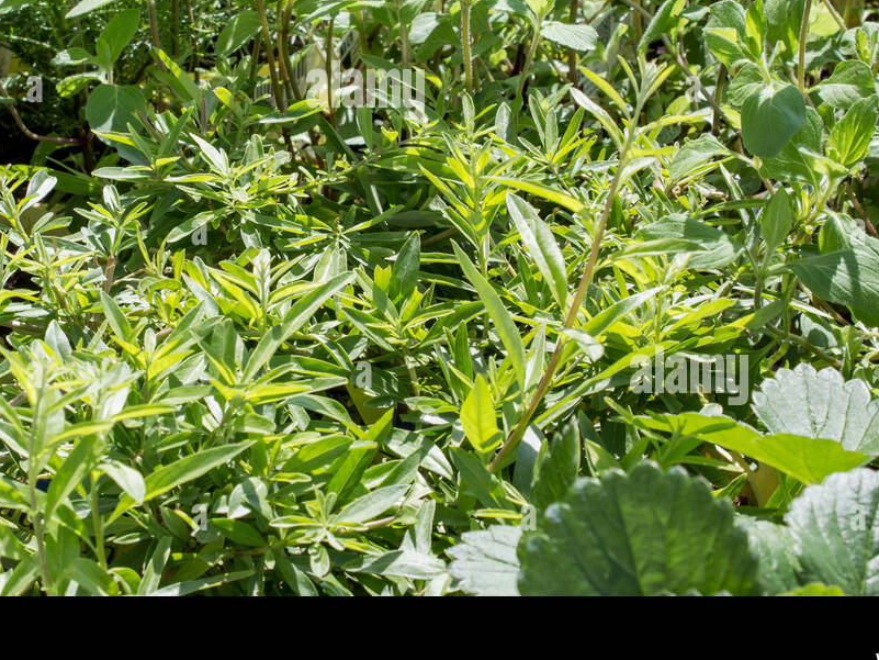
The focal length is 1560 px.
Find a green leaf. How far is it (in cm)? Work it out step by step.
Position in the image: (637, 538)
Edges: (520, 547), (745, 535)
Size in pixels = √((745 − 520)² + (547 − 535)²) = 225 px
True size ≈ 6.1 cm
Depth = focal length × true size ÷ size in pixels = 1560 × 6.1 ÷ 225 = 42.3 cm
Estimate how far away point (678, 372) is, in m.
0.514
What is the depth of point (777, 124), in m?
0.525
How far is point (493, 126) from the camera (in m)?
0.618
